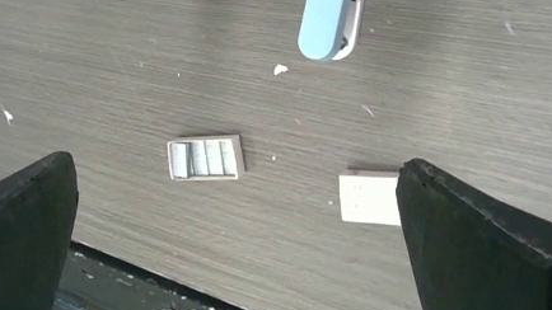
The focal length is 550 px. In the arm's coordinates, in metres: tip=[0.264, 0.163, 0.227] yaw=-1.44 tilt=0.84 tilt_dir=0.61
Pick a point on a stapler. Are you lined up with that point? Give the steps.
Stapler: pixel (330, 29)
Where the gripper would land if lowered vertically: (400, 83)
Offset right in the picture ≈ -0.032 m
Offset up in the picture ≈ 0.033 m
Picture right, in the arm's axes = (cos(yaw), sin(yaw)) = (cos(-1.44), sin(-1.44)) = (0.130, -0.991)
Picture up, in the arm's axes = (-sin(yaw), cos(yaw)) = (0.991, 0.130)
Move = offset right × picture right + offset up × picture up = -0.032 × (0.130, -0.991) + 0.033 × (0.991, 0.130) = (0.029, 0.036) m
Target = tip + move = (0.264, 0.163) + (0.029, 0.036) = (0.293, 0.199) m
Length of the move = √(0.029² + 0.036²) = 0.046 m
Lined up (within 0.02 m)? 0.046 ≥ 0.02, so no
